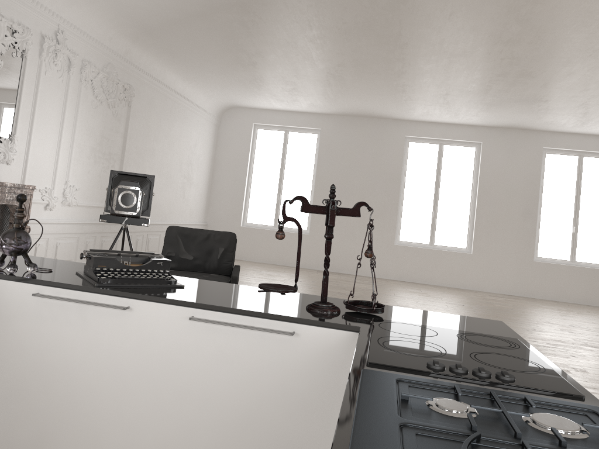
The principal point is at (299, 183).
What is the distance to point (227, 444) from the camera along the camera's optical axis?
1.77 meters

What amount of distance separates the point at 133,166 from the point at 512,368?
27.8 feet

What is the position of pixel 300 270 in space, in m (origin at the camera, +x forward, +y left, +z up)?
(11.83, -0.03, -2.01)

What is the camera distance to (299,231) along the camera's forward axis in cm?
196

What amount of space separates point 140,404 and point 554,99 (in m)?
9.25

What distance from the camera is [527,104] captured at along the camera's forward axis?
976 cm

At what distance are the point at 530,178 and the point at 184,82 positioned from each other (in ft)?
26.3

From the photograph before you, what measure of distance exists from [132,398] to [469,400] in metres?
1.26

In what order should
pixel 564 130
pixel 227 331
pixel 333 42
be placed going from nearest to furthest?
1. pixel 227 331
2. pixel 333 42
3. pixel 564 130

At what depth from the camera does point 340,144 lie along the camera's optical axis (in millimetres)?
12683

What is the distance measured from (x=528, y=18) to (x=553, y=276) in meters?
7.56

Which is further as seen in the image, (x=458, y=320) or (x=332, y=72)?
(x=332, y=72)

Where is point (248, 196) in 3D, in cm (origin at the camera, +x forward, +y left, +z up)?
(1310, 128, -34)

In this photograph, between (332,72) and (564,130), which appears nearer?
(332,72)

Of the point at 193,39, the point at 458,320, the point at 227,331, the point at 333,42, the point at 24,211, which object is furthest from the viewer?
the point at 193,39

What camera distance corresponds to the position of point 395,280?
39.8 ft

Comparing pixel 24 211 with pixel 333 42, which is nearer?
pixel 24 211

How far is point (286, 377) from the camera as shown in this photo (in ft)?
5.78

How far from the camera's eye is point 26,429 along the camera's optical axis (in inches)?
74.8

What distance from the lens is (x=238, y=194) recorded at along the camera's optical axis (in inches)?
512

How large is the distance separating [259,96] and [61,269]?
967 cm

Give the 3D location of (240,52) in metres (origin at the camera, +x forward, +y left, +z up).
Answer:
(8.58, 0.99, 2.16)

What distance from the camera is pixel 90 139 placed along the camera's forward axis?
304 inches
